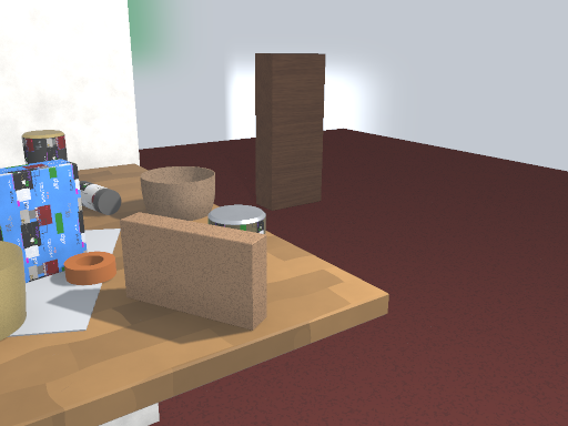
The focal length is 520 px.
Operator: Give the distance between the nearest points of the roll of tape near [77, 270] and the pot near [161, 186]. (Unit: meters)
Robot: 0.176
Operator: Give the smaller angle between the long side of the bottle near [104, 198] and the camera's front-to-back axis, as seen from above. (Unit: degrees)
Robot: 49
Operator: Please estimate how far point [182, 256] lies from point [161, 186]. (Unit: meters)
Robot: 0.302
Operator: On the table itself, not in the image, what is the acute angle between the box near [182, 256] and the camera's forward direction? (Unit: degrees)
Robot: 65
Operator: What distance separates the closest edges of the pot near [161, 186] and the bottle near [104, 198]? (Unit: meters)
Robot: 0.039
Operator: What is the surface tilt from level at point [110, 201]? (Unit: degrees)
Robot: 90
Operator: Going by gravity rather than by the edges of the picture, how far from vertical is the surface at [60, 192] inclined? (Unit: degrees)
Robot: 0
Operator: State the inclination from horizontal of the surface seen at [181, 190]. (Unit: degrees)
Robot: 89
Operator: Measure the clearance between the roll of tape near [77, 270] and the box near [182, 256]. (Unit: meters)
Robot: 0.048
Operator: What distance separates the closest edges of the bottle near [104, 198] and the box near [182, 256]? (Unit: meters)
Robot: 0.288
